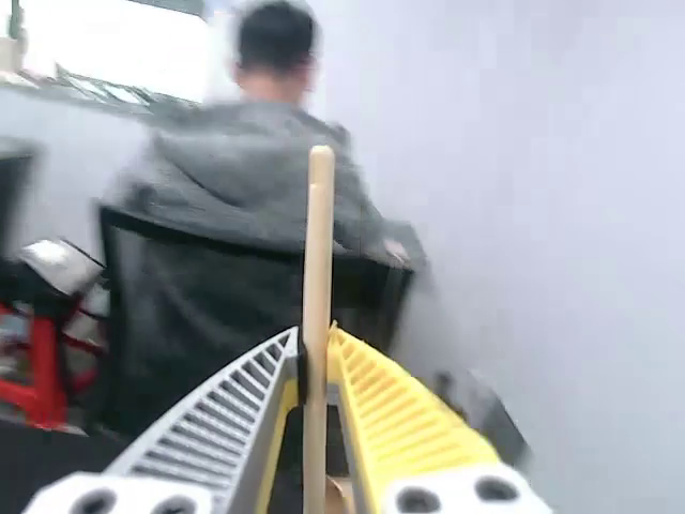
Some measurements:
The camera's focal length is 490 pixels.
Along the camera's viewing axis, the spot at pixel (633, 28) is 1101 millimetres out.
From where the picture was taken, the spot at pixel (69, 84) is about 2157 millimetres away.
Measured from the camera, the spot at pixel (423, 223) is 1707 millimetres away.
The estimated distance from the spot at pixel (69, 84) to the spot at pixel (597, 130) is 2098 millimetres.
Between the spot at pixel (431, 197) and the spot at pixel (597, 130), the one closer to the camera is the spot at pixel (597, 130).
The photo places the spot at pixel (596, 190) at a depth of 1153 millimetres.
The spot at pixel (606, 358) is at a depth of 1047 millimetres.
